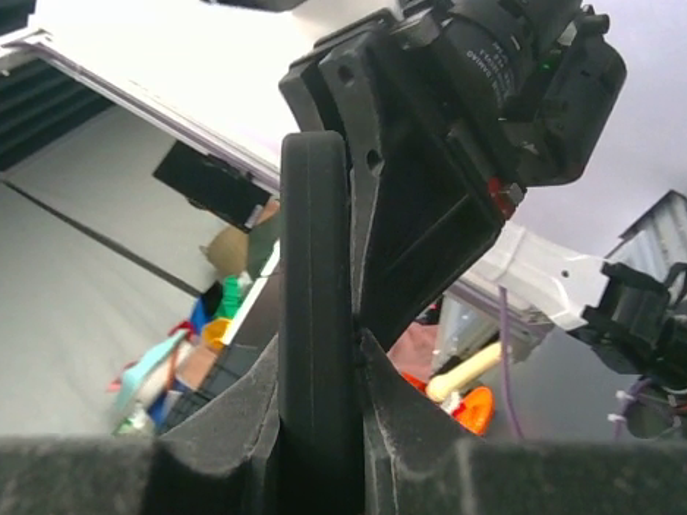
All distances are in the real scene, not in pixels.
<question>Distance from pixel (330,211) to pixel (686,284)?</question>
<answer>66.4 cm</answer>
<question>Quick check: how far is pixel (197,158) from pixel (425,236)?</question>
<answer>86.0 cm</answer>
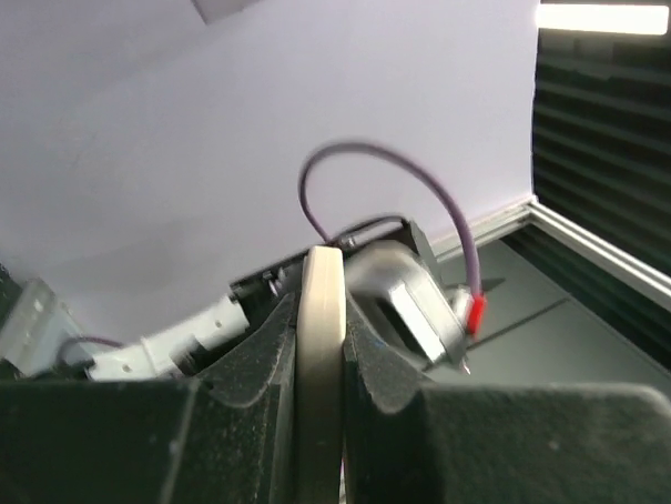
<question>Distance from pixel (495,72) to pixel (512,244)?</question>
<answer>320.1 cm</answer>
<question>Quick check: how far is pixel (233,2) from pixel (526,339)?</question>
<answer>314.2 cm</answer>
